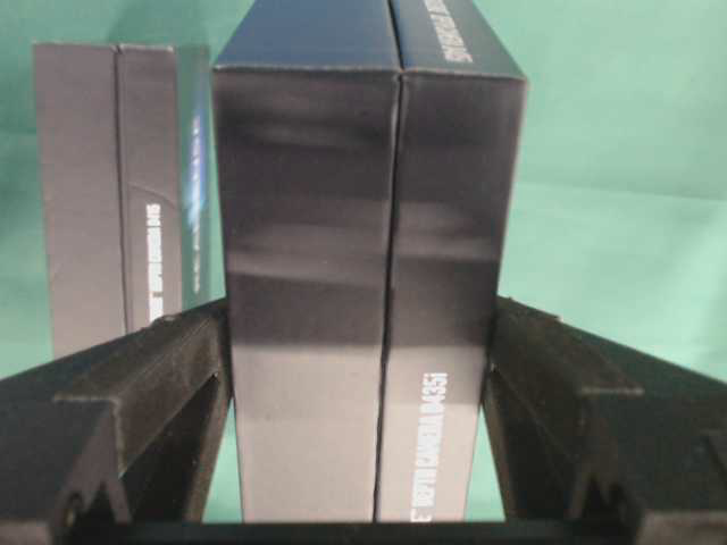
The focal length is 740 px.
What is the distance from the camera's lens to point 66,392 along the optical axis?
0.094 meters

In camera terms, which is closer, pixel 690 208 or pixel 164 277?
pixel 164 277

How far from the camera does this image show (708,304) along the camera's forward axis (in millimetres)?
411

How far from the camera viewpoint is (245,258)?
0.118m

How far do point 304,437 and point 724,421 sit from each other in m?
0.083

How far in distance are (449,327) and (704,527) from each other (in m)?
0.060

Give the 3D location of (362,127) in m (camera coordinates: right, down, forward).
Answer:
(0.001, -0.022, 0.106)

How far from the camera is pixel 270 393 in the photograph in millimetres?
137

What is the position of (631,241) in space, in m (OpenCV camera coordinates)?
(0.147, -0.022, 0.399)

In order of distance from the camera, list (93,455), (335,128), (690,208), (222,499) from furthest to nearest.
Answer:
(222,499) > (690,208) > (335,128) > (93,455)

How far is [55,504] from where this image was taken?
0.249 ft

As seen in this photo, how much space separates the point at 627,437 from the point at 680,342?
0.368 meters

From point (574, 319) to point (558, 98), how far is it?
0.398ft

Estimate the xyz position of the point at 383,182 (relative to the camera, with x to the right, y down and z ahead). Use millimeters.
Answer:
(4, -15, 111)

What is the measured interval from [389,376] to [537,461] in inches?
1.21

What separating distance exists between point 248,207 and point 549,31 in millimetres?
301

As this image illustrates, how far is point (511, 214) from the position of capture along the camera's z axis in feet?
1.291

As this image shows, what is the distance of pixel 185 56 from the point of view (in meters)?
0.300

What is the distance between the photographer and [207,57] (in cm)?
35.4

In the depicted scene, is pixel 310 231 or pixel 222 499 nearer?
pixel 310 231

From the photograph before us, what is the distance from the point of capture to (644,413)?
85mm

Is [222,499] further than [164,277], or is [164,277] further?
[222,499]

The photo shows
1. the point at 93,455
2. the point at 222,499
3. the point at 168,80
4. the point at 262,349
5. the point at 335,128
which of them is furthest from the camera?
the point at 222,499
